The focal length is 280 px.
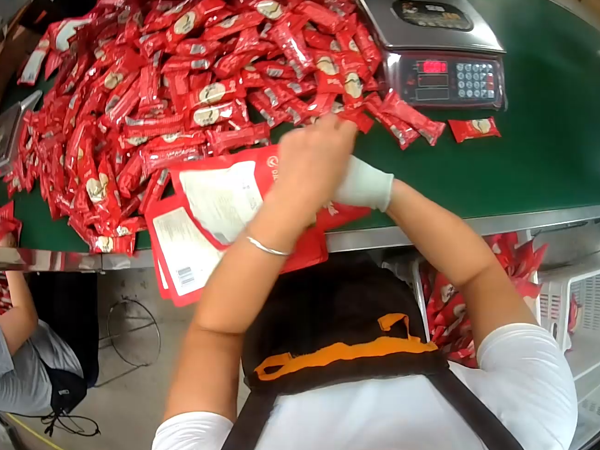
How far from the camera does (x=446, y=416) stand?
0.570ft

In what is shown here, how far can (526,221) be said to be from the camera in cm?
51.3

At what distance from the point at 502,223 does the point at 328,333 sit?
0.450m

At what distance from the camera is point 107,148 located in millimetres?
493

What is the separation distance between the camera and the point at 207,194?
399 mm

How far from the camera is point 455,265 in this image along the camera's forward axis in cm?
35.7

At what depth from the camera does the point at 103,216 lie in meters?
0.472

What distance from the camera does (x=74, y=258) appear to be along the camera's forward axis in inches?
20.73

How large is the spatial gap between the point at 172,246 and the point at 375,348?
0.411 meters

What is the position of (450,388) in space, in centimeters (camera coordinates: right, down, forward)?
(13.9, 15.0, 20.1)

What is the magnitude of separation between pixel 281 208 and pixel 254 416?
214 mm

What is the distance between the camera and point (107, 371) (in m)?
1.092

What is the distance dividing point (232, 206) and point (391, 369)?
0.291 metres

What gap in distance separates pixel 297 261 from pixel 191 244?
0.705ft

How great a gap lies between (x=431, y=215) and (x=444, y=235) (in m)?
0.033

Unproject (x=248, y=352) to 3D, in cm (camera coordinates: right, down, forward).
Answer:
(-11.0, 26.9, 55.0)

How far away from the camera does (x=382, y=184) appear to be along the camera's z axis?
0.350 meters

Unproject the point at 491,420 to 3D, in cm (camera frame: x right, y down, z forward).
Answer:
(15.6, 15.9, 14.9)
